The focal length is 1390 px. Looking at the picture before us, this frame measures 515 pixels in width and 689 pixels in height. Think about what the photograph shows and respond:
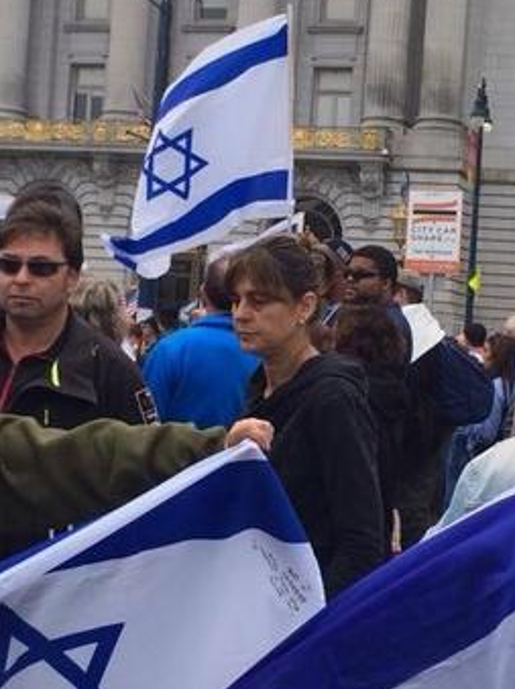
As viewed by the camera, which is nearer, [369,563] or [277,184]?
[369,563]

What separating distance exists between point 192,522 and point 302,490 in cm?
95

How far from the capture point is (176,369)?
496 cm

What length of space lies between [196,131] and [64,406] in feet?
11.8

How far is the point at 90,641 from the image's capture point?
2.77 meters

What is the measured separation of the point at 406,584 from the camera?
2.31 metres

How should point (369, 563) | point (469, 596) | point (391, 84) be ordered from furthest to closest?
point (391, 84), point (369, 563), point (469, 596)

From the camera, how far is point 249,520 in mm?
2915

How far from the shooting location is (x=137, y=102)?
43110 mm

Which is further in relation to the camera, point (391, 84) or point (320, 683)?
point (391, 84)

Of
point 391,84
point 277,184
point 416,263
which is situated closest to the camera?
point 277,184

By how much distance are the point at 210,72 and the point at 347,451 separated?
392 centimetres

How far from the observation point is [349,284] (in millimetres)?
6129

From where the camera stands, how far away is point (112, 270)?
39701 millimetres

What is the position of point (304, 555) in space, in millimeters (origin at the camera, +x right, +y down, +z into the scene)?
(99, 448, 2963)

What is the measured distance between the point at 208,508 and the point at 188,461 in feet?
0.44

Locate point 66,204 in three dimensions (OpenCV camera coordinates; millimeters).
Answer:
(-548, -399, 3976)

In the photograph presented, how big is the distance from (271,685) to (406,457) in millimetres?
4726

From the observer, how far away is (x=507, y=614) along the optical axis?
2223 millimetres

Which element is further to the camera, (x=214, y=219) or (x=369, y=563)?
(x=214, y=219)

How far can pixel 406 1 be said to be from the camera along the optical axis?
41.2 meters

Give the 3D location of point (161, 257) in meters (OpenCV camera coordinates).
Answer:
(-0.51, -0.46, 7.35)

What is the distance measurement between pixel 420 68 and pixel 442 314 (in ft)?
28.0
